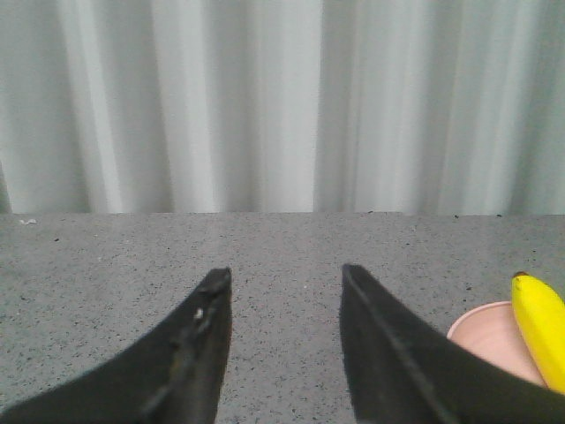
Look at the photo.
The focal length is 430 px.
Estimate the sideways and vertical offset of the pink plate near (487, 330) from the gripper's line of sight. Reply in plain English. To aim the arm at the pink plate, jog it 188 mm right and 183 mm down.
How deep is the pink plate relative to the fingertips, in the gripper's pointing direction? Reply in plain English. Along where the gripper points, the separation between its tips and the pink plate is 228 mm.
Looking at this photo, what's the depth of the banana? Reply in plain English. The banana sits 357 mm from the camera.
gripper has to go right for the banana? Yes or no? yes
